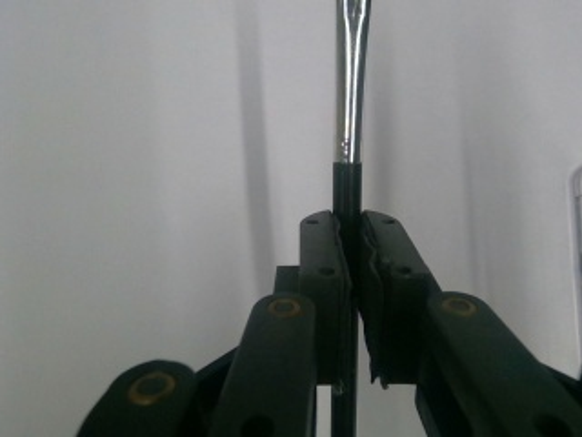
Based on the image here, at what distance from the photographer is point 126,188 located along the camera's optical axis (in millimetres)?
160

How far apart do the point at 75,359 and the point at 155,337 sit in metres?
0.032

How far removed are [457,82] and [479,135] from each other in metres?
0.024

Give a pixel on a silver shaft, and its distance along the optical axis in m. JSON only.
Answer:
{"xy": [355, 82], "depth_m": 0.085}

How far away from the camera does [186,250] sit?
0.524 ft

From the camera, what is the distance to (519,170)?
0.523 feet

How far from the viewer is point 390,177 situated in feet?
0.524

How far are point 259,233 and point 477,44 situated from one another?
120 millimetres

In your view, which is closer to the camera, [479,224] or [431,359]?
[431,359]

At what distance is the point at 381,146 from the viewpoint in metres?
0.160

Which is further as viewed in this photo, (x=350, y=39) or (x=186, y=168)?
(x=186, y=168)

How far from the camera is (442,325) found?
63 mm

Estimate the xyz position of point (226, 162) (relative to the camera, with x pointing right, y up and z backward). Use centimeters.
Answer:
(-2.6, 2.2, -16.0)

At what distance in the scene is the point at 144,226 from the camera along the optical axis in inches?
6.30

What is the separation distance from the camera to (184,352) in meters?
0.159

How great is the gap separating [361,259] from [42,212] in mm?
135

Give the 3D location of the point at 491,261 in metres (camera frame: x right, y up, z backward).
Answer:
(0.083, -0.018, -0.159)
